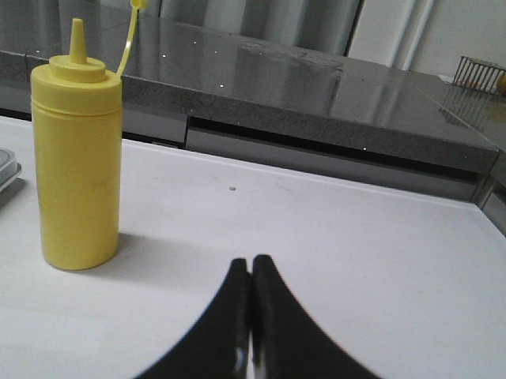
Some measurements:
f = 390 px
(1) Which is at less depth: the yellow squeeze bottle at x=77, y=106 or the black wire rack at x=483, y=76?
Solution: The yellow squeeze bottle.
